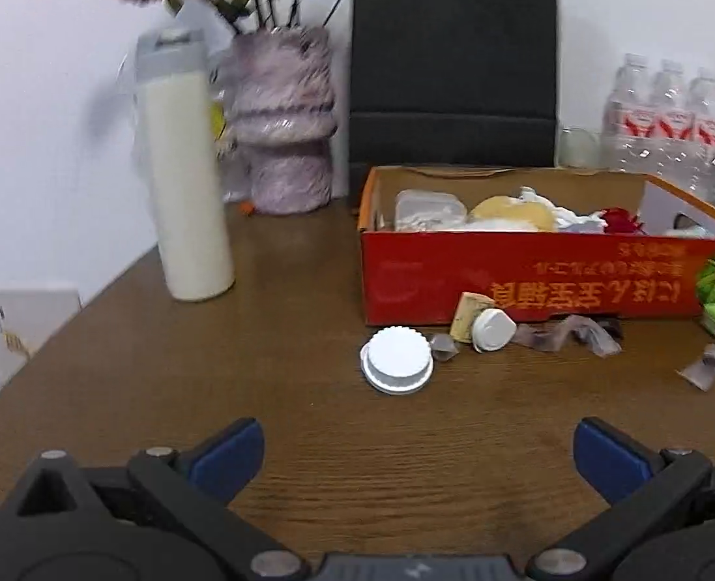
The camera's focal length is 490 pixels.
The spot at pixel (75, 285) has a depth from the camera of 85.2 cm.
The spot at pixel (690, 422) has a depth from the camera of 22.2 cm.
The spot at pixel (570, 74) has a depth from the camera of 59.6 cm.
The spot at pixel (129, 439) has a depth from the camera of 25.3 cm.
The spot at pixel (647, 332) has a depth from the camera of 31.2 cm.
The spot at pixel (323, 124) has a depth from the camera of 58.0 cm.
